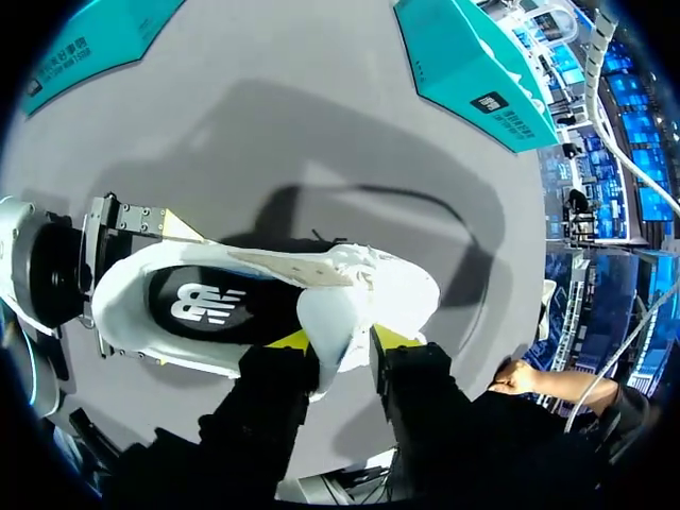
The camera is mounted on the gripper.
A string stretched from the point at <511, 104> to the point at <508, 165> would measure 19.2 cm.
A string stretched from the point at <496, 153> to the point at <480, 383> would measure 51.1 cm.
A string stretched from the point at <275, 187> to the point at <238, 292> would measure 10.4 cm.
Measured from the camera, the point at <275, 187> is 20.4 cm away.
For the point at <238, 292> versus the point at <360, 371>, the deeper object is the point at <360, 371>.
